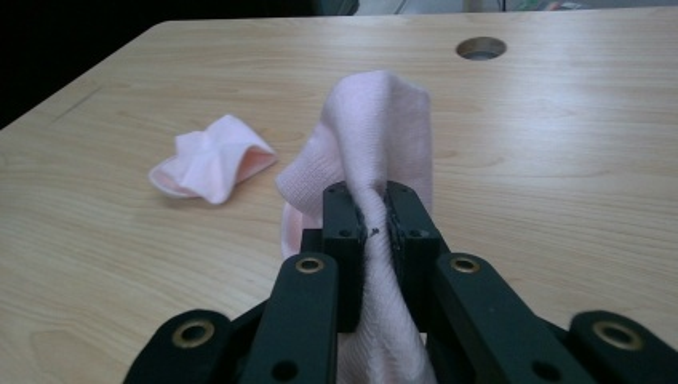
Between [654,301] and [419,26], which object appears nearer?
[654,301]

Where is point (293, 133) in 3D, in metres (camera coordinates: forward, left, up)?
(0.323, 0.042, 0.054)

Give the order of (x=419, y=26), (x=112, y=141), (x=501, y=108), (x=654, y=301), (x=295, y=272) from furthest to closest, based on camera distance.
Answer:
(x=419, y=26) → (x=112, y=141) → (x=501, y=108) → (x=654, y=301) → (x=295, y=272)

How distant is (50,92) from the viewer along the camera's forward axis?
1.709 feet

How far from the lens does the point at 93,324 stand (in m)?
0.226

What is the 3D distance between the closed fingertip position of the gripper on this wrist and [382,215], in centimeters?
2.2

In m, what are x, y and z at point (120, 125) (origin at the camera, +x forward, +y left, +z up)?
(0.396, 0.249, 0.076)

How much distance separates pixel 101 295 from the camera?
9.49 inches

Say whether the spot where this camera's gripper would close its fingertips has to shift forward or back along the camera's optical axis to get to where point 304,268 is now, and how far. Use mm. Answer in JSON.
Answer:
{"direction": "back", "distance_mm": 41}

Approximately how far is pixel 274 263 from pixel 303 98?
0.194 m

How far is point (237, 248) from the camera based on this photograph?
245mm

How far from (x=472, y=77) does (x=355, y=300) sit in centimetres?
31.0

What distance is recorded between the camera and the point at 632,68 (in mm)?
296

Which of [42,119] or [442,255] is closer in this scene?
[442,255]

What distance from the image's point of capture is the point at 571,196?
8.77 inches

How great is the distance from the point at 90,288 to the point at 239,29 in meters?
0.419

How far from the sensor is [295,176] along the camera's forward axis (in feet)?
0.470

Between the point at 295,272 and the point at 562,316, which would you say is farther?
the point at 562,316

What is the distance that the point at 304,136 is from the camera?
31.6cm

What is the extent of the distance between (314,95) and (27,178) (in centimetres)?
30.9

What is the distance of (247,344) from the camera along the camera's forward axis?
0.063m

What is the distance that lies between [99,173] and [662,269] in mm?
439

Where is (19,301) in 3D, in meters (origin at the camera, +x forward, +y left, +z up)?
(0.251, 0.231, -0.080)

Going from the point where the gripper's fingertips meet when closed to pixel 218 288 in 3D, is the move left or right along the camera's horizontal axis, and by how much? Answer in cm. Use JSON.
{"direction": "left", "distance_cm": 8.7}

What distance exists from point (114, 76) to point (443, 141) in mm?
476

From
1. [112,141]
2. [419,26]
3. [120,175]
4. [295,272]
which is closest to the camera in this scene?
[295,272]

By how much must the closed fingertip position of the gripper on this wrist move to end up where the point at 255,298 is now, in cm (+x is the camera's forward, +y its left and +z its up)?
(10.4, 6.1, -6.0)
